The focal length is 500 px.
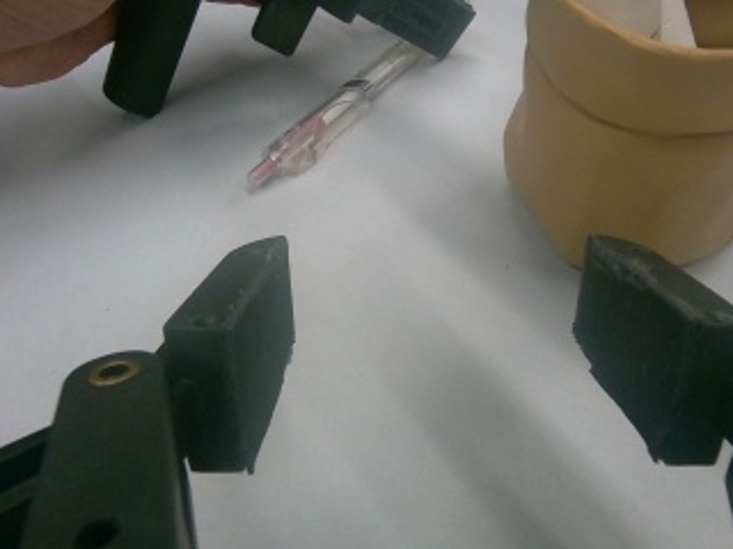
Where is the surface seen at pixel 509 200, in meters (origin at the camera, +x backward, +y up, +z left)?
(-0.171, 0.026, -0.050)

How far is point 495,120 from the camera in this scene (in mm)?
195

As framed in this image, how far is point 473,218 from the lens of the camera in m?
0.168

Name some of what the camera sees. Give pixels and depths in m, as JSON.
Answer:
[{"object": "cup", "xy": [683, 126], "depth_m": 0.098}, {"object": "pen", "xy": [333, 113], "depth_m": 0.198}]

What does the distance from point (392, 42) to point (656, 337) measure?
0.662 feet

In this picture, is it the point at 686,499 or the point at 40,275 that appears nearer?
the point at 686,499

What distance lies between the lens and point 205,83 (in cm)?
23.1

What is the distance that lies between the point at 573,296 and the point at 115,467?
0.425ft

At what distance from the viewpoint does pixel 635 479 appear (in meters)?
0.116

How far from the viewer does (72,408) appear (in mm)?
63

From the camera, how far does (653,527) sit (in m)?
0.110

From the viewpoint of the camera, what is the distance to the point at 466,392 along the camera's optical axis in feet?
0.441

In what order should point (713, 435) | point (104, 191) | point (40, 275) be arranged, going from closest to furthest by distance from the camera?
1. point (713, 435)
2. point (40, 275)
3. point (104, 191)

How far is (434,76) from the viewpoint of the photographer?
0.216 metres

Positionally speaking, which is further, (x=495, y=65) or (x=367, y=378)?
(x=495, y=65)

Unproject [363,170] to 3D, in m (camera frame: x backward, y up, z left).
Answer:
(-0.188, 0.039, 0.001)

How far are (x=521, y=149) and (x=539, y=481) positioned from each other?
0.090 metres

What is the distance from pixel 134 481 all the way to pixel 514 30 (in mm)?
242
